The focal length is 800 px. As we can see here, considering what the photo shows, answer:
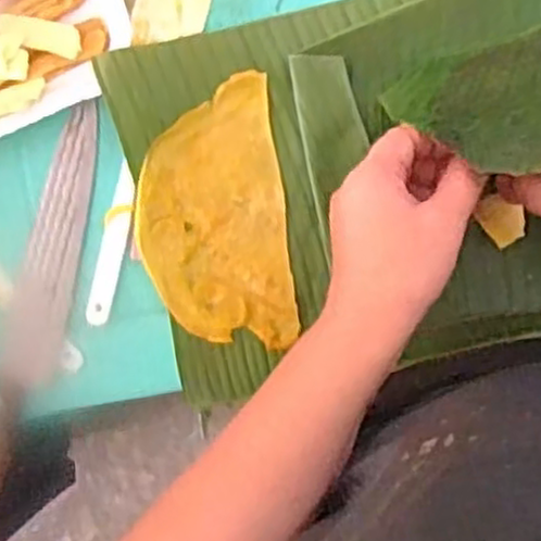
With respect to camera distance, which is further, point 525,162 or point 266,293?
point 266,293

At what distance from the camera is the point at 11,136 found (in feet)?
1.652

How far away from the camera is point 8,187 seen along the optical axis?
517mm

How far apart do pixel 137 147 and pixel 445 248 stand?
208mm

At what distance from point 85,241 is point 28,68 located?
4.58 inches

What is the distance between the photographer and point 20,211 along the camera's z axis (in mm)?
522

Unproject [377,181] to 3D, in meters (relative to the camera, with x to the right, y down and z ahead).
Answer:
(0.053, -0.044, 0.401)

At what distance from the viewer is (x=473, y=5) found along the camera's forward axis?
1.550ft

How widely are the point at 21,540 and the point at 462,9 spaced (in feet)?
3.856

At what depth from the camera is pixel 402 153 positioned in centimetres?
42.0

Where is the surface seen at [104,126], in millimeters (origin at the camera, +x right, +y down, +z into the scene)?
(-107, -93, 506)

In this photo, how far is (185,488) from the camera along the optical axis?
1.147ft

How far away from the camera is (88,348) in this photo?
522mm

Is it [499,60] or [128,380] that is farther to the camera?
[128,380]

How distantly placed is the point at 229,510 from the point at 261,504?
14 mm

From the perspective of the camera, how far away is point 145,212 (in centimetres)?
50.4

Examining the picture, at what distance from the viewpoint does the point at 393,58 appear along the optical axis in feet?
1.590

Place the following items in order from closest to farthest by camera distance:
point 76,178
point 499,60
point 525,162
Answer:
1. point 525,162
2. point 499,60
3. point 76,178

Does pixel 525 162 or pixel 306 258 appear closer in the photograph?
pixel 525 162

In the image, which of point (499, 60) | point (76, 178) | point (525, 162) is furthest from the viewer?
point (76, 178)

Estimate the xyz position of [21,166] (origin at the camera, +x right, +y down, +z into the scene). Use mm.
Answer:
(-164, -68, 513)

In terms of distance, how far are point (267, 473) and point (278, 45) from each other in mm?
271

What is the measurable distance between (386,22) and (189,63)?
0.404 ft
